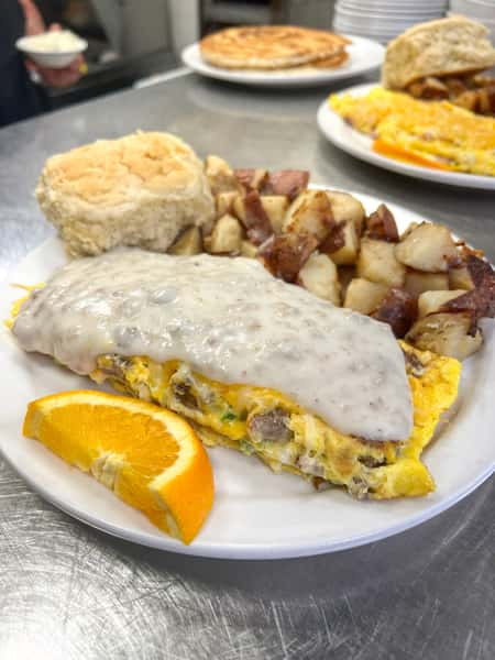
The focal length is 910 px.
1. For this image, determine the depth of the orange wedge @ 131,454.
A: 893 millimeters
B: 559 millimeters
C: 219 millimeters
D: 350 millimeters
D
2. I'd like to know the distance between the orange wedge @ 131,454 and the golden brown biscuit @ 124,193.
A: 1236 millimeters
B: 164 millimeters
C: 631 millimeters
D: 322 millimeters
B
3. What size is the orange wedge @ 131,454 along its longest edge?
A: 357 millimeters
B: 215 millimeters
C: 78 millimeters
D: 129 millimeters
C
